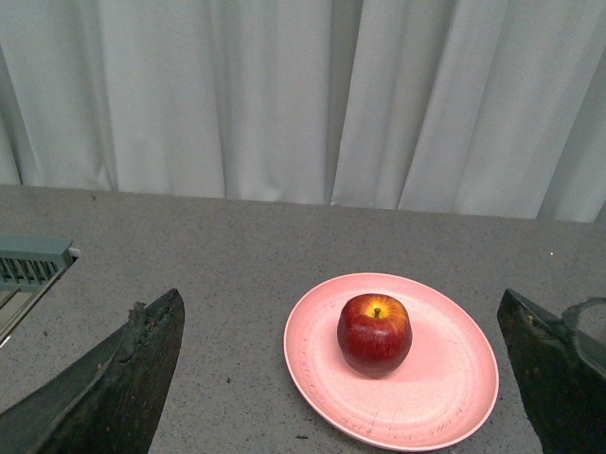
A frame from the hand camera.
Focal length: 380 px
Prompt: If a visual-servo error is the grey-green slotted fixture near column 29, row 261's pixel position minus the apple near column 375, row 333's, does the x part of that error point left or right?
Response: left

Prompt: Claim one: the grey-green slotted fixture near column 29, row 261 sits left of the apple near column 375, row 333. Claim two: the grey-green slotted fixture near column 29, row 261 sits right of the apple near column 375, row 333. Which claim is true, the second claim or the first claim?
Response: the first claim

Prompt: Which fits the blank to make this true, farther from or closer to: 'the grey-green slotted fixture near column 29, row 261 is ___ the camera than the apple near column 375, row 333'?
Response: farther from

